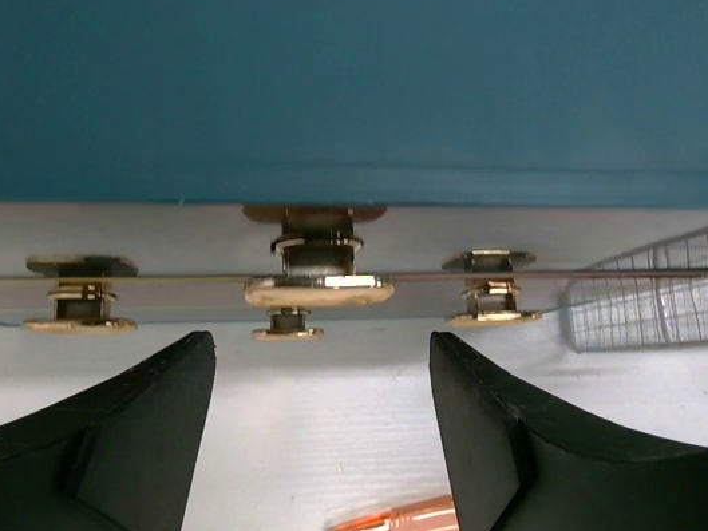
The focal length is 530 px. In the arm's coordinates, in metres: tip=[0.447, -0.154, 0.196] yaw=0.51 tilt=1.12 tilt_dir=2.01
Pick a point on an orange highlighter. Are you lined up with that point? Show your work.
Orange highlighter: at (422, 526)
Going straight down, the gripper lands at: (287, 376)
Error right in the picture ≈ 0.080 m
Error up in the picture ≈ -0.088 m
Picture right, in the arm's axes = (cos(yaw), sin(yaw)) = (cos(0.51), sin(0.51)) = (0.873, 0.488)
Picture up, in the arm's axes = (-sin(yaw), cos(yaw)) = (-0.488, 0.873)
Move = error right × picture right + error up × picture up = 0.080 × (0.873, 0.488) + (-0.088) × (-0.488, 0.873) = (0.113, -0.038) m
Goal = tip + move = (0.447, -0.154) + (0.113, -0.038) = (0.560, -0.192) m
Length of the move = √(0.113² + (-0.038)²) = 0.119 m
Lined up (within 0.02 m)? 0.119 ≥ 0.02, so no
